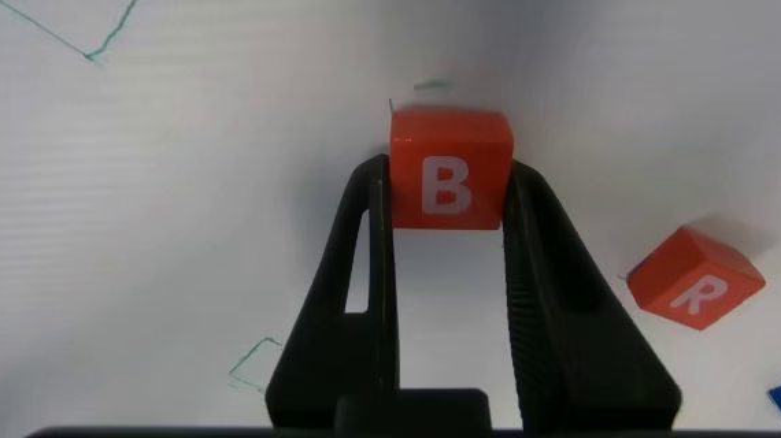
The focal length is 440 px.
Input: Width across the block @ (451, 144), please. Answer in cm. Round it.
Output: 3
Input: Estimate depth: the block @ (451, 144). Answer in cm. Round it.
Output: 11
